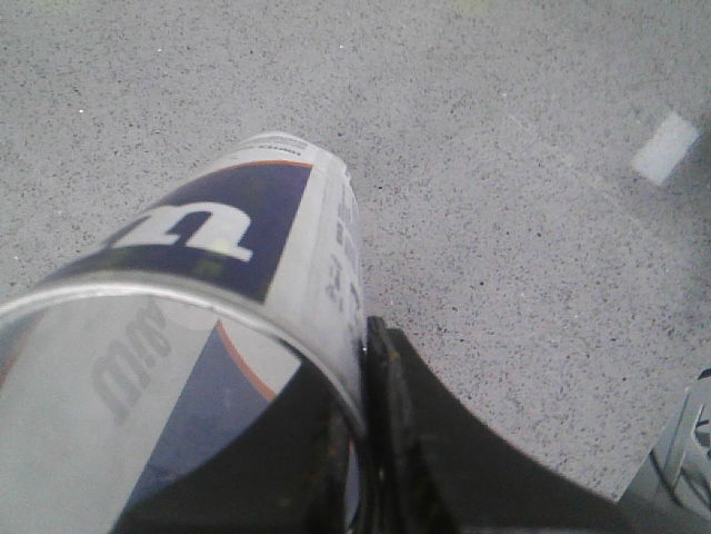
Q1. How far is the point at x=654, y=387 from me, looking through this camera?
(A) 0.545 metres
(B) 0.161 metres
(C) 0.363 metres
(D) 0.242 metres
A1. C

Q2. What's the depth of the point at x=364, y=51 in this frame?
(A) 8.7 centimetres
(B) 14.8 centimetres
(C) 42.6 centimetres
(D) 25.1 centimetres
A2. C

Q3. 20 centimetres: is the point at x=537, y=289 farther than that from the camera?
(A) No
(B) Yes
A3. B

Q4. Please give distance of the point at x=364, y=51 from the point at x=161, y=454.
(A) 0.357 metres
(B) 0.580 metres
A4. A

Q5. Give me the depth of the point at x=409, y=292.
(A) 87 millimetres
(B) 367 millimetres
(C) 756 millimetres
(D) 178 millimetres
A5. B

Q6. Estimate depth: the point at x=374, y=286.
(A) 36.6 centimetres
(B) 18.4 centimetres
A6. A

